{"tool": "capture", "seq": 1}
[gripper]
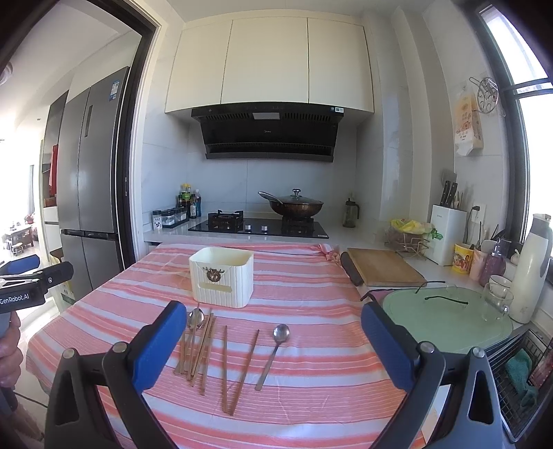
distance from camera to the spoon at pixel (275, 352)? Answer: 15.3 in
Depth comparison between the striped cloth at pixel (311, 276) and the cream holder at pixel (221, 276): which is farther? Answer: The striped cloth
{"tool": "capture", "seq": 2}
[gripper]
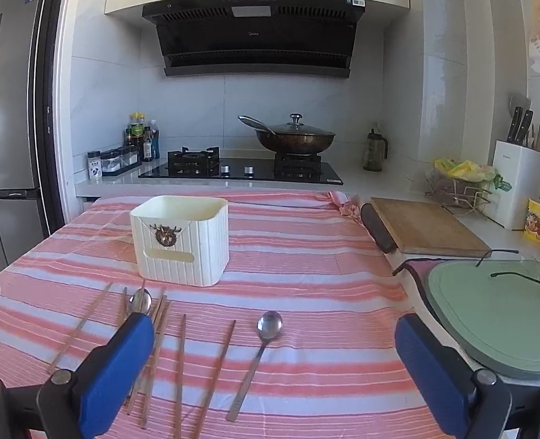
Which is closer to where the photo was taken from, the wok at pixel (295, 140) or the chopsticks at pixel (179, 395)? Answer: The chopsticks
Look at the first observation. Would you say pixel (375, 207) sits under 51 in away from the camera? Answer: Yes
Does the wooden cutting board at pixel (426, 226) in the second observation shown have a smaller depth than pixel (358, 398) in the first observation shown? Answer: No
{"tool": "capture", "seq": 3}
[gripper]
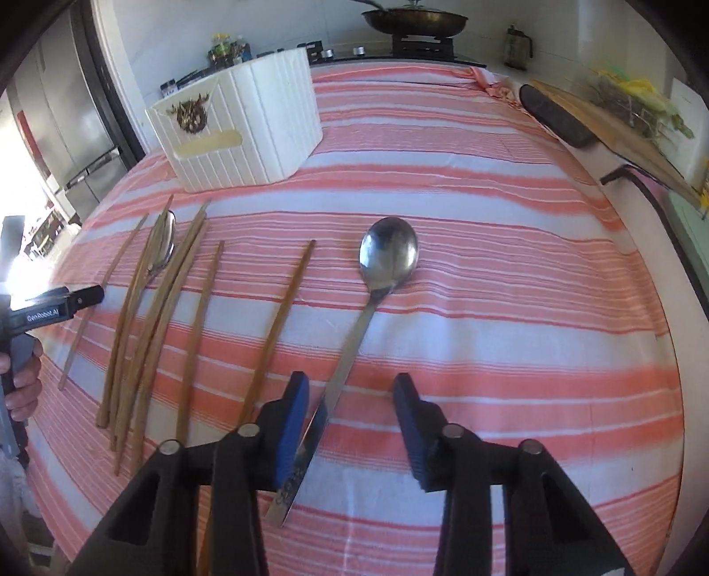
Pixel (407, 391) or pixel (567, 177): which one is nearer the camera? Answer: Pixel (407, 391)
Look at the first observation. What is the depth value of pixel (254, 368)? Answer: 13.5 in
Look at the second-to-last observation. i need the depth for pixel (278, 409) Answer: 10.7 in
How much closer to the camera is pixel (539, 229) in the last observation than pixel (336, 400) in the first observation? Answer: 3.9 in
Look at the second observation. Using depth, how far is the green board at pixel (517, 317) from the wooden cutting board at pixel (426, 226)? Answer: 12.8 in
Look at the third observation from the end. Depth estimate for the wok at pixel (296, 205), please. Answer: 43.0 in
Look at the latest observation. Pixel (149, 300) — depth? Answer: 6.9 in
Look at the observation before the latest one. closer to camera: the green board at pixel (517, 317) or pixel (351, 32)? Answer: The green board at pixel (517, 317)
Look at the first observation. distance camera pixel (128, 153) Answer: 32.9 in
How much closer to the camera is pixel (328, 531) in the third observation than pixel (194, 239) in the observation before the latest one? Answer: 14.5 in
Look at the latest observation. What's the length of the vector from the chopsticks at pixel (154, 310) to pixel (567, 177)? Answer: 15.7 in
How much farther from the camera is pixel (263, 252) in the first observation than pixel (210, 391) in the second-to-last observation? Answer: 25.5 in
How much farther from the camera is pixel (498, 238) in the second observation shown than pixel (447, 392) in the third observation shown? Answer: 18.4 in
